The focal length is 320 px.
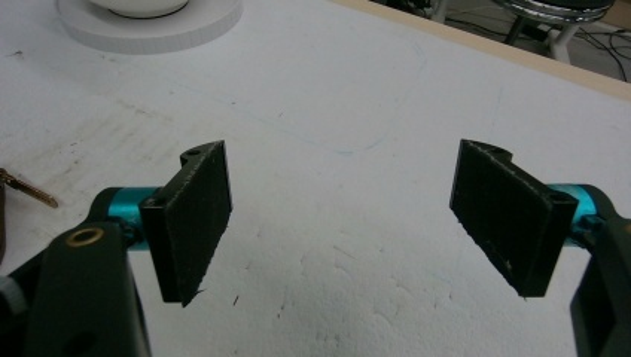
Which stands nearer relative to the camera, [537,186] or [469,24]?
[537,186]

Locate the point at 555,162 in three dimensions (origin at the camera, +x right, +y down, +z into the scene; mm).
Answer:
(172, -11, 229)

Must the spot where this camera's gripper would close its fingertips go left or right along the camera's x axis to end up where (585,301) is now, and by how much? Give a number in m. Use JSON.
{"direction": "right", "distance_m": 0.048}

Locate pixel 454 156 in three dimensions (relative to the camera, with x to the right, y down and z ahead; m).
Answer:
(0.097, -0.015, 0.225)

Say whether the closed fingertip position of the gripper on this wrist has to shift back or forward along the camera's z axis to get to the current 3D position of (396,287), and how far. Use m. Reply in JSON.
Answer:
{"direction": "forward", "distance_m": 0.053}

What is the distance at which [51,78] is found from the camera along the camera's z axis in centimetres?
24.9

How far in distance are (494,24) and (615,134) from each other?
1.877 meters

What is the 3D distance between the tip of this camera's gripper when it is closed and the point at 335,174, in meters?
0.097

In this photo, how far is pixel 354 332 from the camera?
0.496 feet

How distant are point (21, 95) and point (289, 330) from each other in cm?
25.6

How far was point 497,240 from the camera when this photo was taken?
0.088m

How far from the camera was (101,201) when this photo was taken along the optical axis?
0.273 ft

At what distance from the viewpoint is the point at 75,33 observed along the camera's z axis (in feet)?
0.913

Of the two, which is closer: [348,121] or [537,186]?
[537,186]

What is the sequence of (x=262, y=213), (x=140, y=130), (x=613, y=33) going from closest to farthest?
(x=262, y=213)
(x=140, y=130)
(x=613, y=33)

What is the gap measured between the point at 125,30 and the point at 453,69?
11.39 inches

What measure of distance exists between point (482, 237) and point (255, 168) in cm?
14.5

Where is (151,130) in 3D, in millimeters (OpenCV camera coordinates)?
(-113, -33, 222)

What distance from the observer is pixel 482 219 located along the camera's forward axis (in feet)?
0.310

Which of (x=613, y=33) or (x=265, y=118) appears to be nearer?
(x=265, y=118)

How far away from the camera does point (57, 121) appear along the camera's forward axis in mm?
221

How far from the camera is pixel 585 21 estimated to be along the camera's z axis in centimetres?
77.2

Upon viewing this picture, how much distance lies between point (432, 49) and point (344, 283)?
0.249 m

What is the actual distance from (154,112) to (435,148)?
0.204 metres

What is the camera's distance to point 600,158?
235mm

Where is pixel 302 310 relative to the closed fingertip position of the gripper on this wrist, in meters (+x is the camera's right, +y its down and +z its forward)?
(-0.015, 0.057, 0.043)

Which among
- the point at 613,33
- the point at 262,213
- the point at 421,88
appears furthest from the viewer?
the point at 613,33
